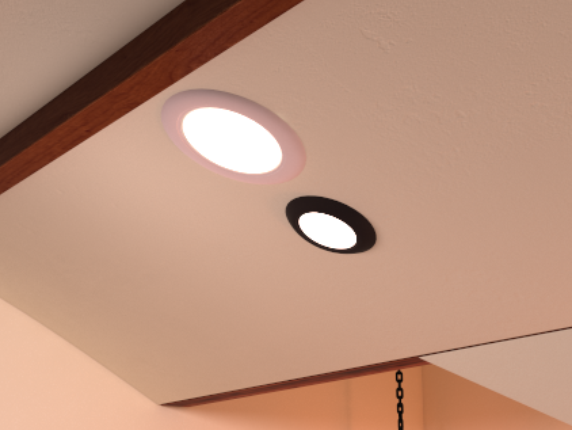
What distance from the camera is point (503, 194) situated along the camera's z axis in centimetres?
265

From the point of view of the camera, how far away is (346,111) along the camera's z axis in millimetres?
2615

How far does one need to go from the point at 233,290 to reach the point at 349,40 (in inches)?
50.4

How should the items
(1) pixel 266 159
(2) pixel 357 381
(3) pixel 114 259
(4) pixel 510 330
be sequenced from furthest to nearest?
(2) pixel 357 381, (3) pixel 114 259, (4) pixel 510 330, (1) pixel 266 159

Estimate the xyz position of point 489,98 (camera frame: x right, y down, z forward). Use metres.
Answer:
(0.39, -0.22, 2.41)

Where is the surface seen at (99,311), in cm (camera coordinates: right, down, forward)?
(-64, 33, 407)

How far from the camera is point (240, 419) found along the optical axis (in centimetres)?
478

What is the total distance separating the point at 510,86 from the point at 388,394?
3.07 meters

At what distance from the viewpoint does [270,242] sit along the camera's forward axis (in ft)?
10.5

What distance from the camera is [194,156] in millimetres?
2965

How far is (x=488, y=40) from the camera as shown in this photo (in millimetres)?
2279

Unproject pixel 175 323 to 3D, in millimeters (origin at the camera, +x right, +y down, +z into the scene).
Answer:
(-360, 353, 3896)

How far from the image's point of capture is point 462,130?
8.29 ft

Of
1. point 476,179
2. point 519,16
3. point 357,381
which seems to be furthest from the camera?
point 357,381

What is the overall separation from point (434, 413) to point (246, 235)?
2.33 metres

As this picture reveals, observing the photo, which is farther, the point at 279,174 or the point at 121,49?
the point at 279,174

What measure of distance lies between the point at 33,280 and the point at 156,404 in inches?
32.1

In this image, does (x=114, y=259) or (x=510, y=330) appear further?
(x=114, y=259)

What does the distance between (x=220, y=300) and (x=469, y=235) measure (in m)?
1.04

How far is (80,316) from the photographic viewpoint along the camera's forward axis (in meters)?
4.18

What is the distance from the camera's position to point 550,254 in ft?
9.02

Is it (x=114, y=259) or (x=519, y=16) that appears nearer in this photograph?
(x=519, y=16)

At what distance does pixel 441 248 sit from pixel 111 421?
1.97 metres
